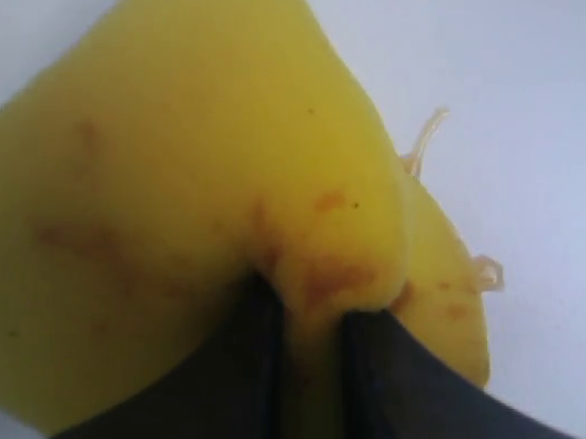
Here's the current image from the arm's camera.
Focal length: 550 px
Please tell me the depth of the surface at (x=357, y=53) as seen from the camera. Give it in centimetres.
15.2 centimetres

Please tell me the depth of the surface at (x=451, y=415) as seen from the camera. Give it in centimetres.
6.5 centimetres

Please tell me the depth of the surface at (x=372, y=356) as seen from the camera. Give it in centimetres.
8.3 centimetres

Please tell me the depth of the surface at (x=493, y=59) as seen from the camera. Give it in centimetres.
14.9 centimetres

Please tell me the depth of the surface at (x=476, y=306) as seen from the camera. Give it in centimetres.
14.5 centimetres

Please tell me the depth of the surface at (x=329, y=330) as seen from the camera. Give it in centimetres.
10.5 centimetres

